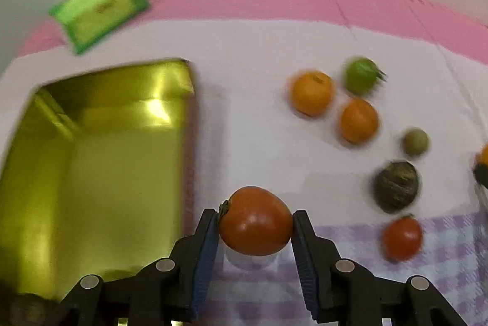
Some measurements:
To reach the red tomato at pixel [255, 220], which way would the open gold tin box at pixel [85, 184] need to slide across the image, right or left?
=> right
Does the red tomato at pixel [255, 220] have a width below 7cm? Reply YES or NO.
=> YES
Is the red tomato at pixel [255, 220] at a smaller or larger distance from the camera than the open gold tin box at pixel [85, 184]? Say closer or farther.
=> closer
